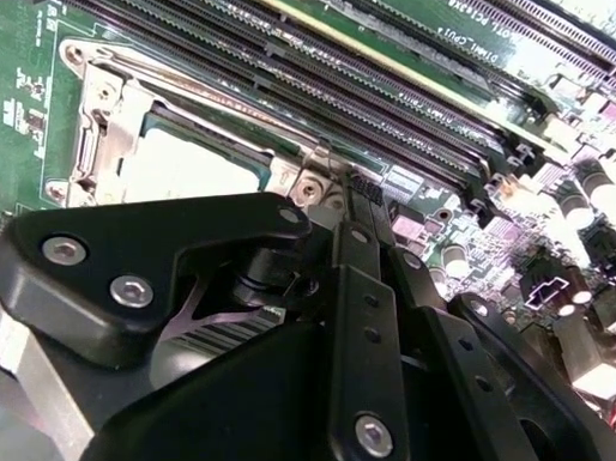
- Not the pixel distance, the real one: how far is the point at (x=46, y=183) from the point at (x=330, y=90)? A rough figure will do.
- 113 mm.
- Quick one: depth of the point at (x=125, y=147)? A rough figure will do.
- 153 mm.
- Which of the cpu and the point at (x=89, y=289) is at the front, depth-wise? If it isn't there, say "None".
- The point at (x=89, y=289).
